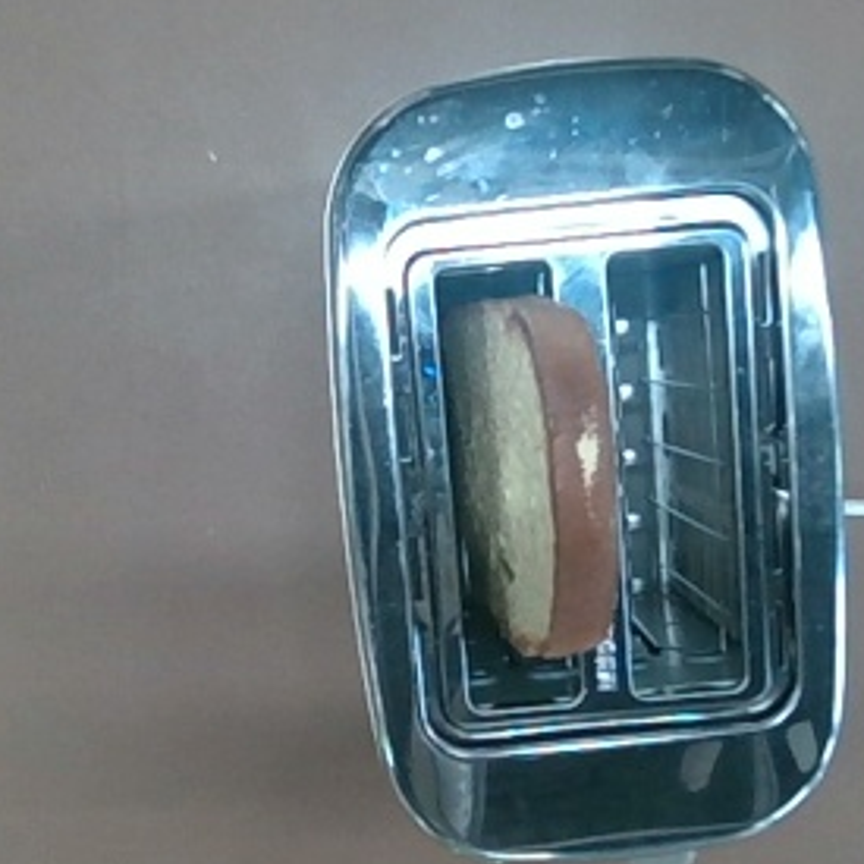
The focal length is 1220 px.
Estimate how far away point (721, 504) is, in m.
0.40
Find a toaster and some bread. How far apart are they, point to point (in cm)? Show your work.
Toaster: at (642, 193), depth ≈ 36.0 cm
Bread: at (523, 366), depth ≈ 33.7 cm
Offset across the image ≈ 6.7 cm
Depth offset = 36.0 - 33.7 = 2.3 cm
Straight-line distance = √(offset across the image² + depth offset²) = √(6.7² + 2.3²) = 7.1 cm
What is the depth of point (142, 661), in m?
0.57
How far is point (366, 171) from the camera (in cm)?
36.4
